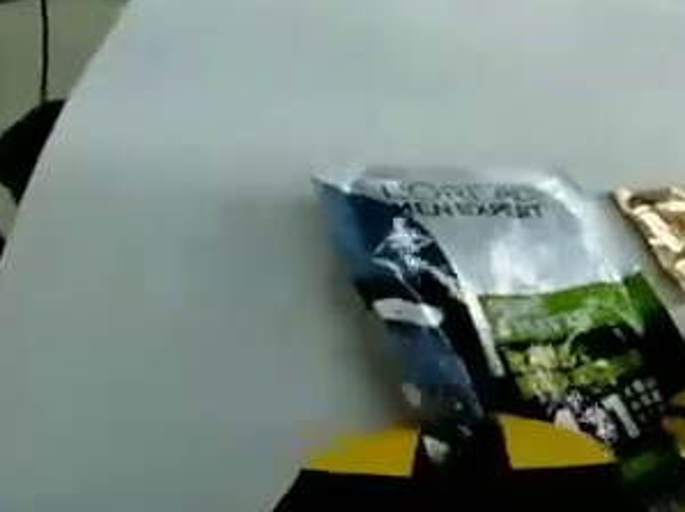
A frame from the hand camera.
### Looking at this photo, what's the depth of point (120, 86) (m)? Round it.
0.22 meters.

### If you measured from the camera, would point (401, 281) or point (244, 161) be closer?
Point (401, 281).

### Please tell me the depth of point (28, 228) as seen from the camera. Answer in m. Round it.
0.16 meters.

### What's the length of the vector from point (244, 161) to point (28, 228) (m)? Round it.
0.09 meters.

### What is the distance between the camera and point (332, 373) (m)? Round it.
0.14 meters.

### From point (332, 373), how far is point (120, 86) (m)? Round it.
0.18 meters.

